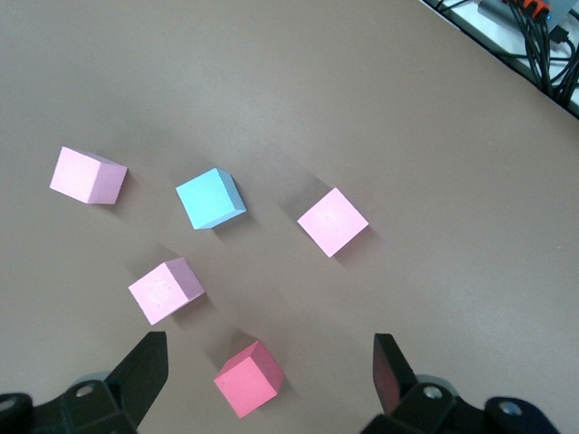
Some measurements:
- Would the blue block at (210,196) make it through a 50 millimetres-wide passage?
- no
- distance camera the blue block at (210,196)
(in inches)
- 17.4 inches
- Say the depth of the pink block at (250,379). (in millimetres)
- 442 millimetres
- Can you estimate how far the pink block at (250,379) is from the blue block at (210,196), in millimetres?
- 237 millimetres
